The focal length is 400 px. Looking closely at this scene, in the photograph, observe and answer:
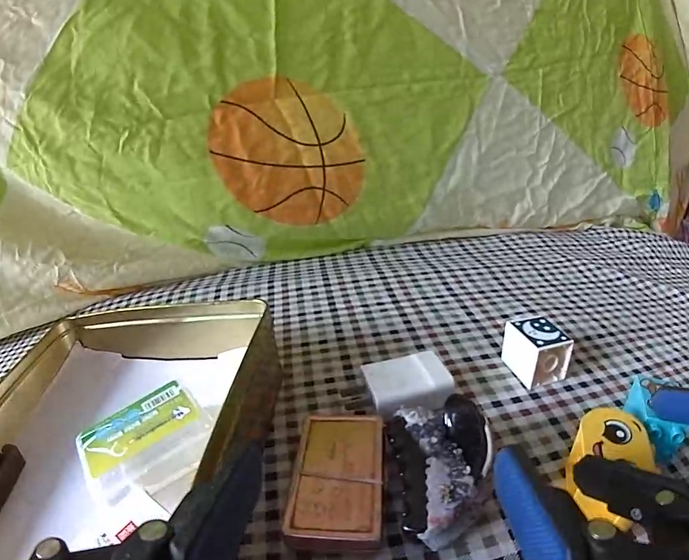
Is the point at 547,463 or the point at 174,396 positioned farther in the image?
the point at 174,396

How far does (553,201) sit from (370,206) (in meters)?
0.259

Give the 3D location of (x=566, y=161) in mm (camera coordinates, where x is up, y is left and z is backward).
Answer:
(173, -291, -455)

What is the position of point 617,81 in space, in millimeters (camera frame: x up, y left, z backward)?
(318, -384, -423)

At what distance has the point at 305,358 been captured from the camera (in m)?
0.277

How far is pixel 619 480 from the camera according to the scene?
9.0 cm

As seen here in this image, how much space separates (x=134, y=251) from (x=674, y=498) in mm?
470

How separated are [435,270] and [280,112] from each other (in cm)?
22.2

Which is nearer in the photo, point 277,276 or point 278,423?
point 278,423

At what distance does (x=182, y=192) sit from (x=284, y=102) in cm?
13.2

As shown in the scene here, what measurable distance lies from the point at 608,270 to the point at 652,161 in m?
0.287

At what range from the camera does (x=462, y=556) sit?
0.129 m

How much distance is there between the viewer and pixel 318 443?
0.179m

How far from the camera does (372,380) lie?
21.7 cm

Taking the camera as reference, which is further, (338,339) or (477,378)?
(338,339)

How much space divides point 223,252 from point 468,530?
1.193 ft

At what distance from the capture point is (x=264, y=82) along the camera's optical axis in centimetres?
34.1

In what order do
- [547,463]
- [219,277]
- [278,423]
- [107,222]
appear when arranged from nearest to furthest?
[547,463] < [278,423] < [107,222] < [219,277]

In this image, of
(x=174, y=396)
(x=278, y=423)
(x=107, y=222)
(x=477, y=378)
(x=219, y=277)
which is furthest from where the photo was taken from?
(x=219, y=277)

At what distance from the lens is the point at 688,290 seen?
338 millimetres

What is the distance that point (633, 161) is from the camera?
47.6 cm

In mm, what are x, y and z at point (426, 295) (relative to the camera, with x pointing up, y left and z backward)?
(-14, -74, -351)

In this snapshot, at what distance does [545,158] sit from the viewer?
0.447 metres
